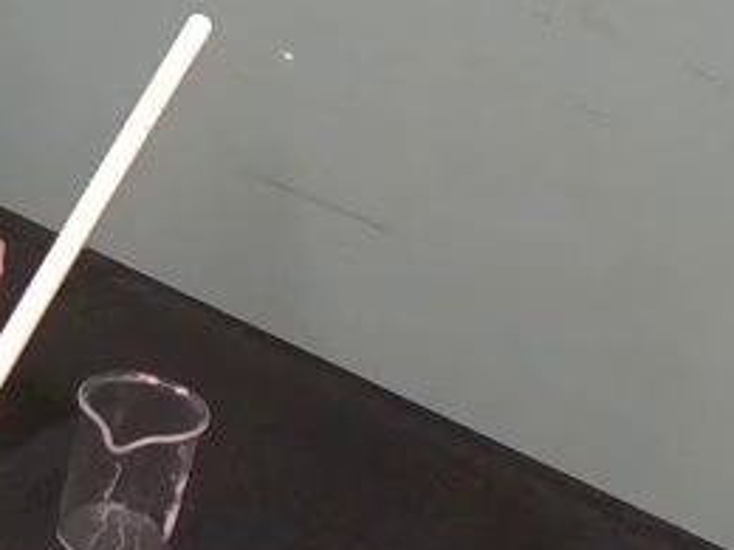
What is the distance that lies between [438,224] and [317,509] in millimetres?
388

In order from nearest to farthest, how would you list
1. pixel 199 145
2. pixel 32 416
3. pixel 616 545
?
pixel 32 416
pixel 616 545
pixel 199 145

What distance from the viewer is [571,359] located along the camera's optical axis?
0.750m

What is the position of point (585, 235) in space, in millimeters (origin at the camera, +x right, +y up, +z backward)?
(143, 25, -728)

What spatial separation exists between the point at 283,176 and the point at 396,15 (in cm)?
13.8

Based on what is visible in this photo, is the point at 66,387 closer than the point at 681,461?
Yes

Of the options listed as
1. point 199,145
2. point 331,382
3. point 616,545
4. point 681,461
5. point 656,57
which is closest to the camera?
point 616,545

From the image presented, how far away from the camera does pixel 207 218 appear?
0.826 m

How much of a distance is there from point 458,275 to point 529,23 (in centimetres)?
17.1

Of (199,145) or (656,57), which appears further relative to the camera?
(199,145)

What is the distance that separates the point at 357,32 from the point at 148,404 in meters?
0.458

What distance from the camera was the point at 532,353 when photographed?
0.760m

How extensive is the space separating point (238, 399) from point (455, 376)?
0.351 meters

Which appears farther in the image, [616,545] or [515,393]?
[515,393]

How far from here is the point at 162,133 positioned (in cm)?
82.3

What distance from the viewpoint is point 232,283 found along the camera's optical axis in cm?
83.3

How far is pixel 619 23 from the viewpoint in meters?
0.690

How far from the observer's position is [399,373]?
0.801 metres

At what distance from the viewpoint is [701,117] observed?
68.4 cm

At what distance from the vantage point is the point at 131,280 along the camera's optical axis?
52.1 centimetres

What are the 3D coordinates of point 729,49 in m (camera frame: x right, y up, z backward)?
(0.217, 0.134, -0.670)

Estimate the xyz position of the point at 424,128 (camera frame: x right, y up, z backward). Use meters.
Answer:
(0.039, 0.096, -0.750)

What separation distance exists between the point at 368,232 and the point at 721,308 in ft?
0.799
